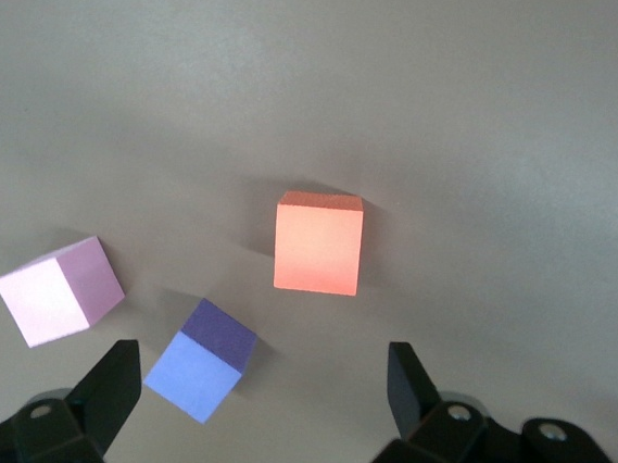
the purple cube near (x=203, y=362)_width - 5.9 cm
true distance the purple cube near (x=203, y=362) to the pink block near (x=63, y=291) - 12.2 cm
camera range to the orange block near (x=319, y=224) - 29.1 cm
